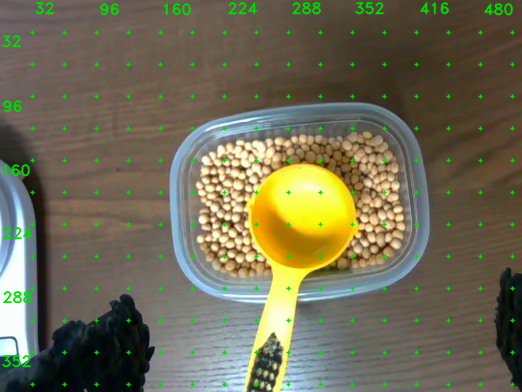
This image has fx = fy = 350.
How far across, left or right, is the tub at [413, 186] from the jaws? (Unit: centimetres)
6.4 cm to the right

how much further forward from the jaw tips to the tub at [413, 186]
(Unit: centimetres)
Approx. 12.7 cm

